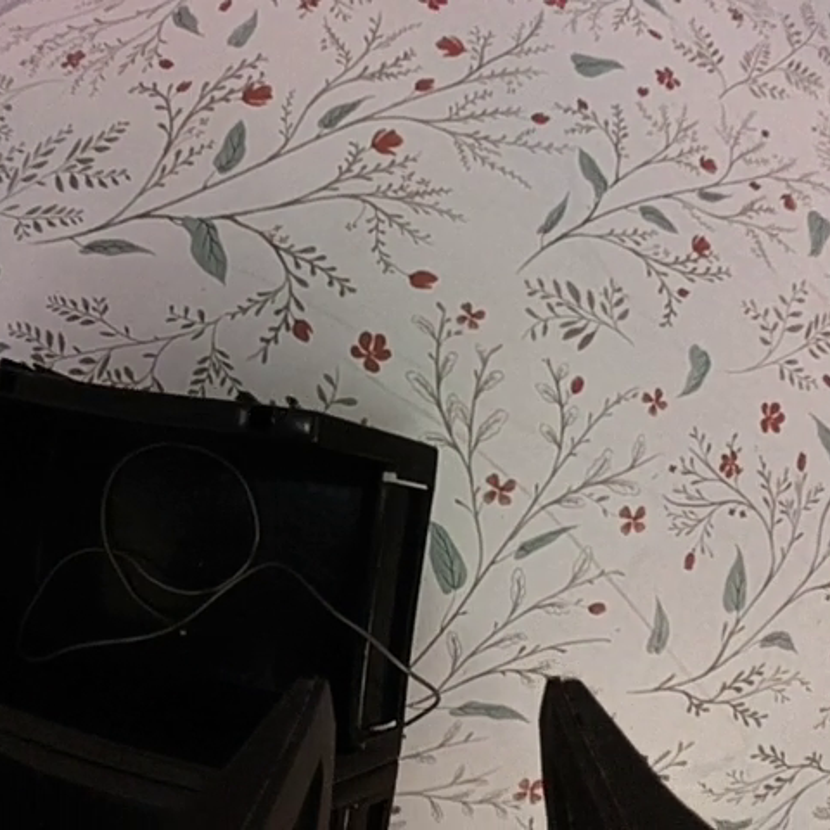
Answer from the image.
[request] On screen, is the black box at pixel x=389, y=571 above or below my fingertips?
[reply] above
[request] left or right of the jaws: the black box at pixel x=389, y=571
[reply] left
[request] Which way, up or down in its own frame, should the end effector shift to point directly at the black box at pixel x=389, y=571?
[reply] down
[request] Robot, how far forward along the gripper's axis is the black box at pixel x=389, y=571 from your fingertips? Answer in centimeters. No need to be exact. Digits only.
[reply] 9
